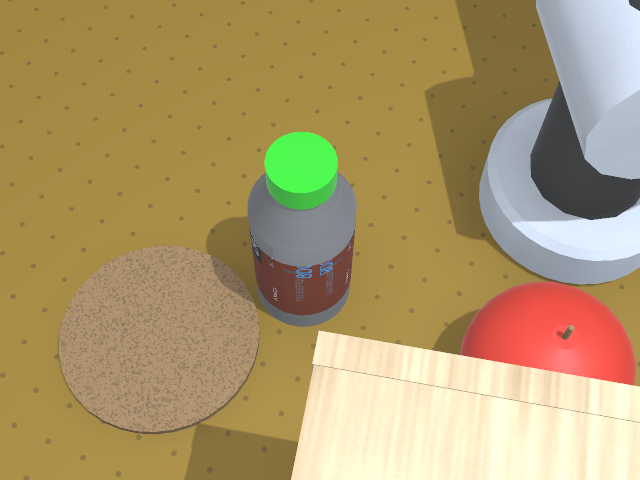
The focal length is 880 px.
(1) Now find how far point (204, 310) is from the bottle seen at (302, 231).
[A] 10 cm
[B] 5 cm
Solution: [A] 10 cm
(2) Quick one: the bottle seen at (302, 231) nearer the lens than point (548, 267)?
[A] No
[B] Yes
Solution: [B] Yes
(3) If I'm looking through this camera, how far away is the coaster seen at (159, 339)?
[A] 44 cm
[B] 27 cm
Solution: [A] 44 cm
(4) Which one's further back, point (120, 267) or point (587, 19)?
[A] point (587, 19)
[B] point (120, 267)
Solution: [B] point (120, 267)
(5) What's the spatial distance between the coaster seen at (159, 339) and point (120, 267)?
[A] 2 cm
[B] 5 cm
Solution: [B] 5 cm
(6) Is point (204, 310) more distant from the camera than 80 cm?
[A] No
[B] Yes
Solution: [A] No
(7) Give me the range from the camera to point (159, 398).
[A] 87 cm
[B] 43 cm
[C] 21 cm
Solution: [B] 43 cm
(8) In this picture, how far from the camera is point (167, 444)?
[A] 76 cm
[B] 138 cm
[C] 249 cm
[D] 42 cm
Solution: [D] 42 cm
